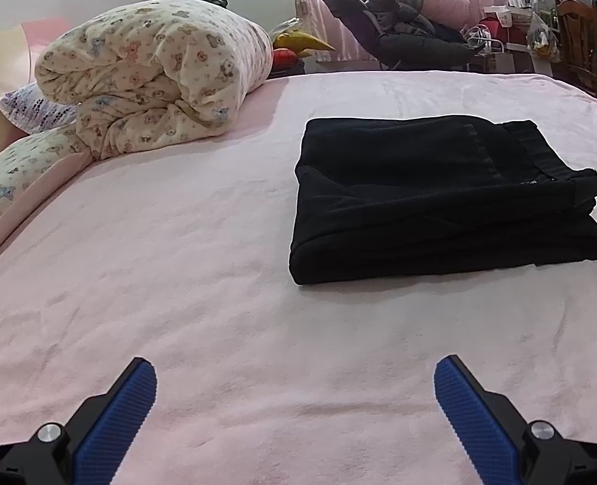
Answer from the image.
Camera distance of the surface at (x=386, y=290) (metres)? Just the number.
0.252
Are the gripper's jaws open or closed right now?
They are open.
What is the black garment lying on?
A pink bed sheet.
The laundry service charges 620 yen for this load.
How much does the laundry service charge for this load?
The laundry service charges 620 yen for this load.
Along the viewing direction, how far away is the surface at (x=115, y=151) (metres)? Just the number.
0.681
what is distance of the rolled quilt at (x=155, y=72) to the camera
Give it in metres. Just the number.
0.631
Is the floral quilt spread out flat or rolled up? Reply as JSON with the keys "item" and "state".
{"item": "floral quilt", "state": "rolled up"}
